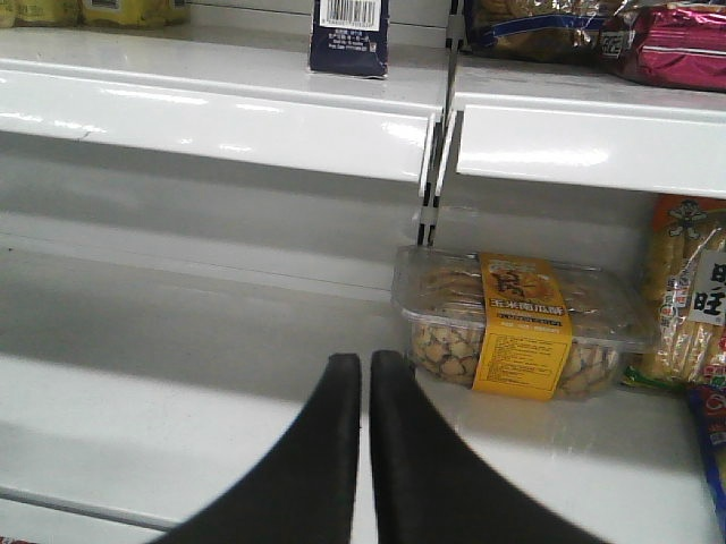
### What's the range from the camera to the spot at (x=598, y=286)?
22.7 inches

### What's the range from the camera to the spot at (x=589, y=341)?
19.2 inches

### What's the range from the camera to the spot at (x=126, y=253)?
28.1 inches

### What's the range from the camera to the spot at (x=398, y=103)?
10.0 inches

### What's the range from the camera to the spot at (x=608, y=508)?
17.1 inches

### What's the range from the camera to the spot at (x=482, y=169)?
9.2 inches

